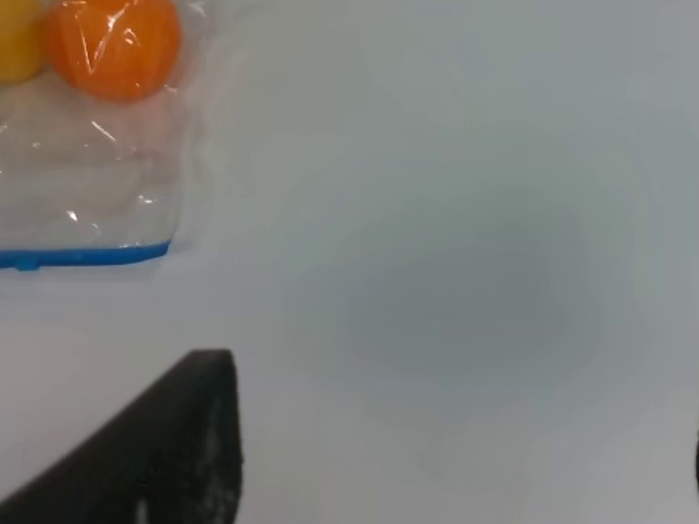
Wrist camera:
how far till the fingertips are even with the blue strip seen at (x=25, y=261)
approx. 29.8cm

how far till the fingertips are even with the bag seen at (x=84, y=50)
approx. 38.3cm

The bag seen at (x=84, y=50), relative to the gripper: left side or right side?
left

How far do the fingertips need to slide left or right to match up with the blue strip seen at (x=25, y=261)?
left: 19.8cm

